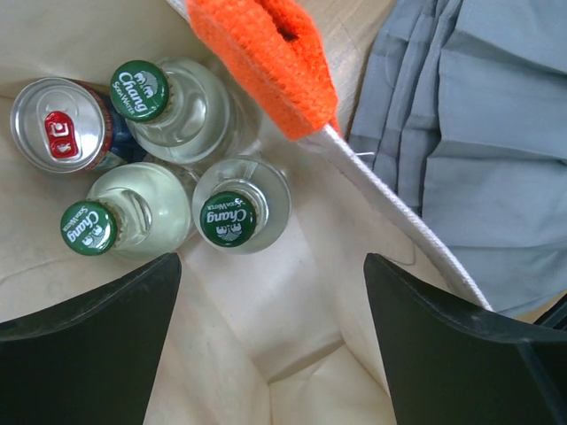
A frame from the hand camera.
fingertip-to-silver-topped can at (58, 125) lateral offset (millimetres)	left: 119
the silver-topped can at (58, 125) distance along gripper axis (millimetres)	79
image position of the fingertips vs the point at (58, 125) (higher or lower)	lower
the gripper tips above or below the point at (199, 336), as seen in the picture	above
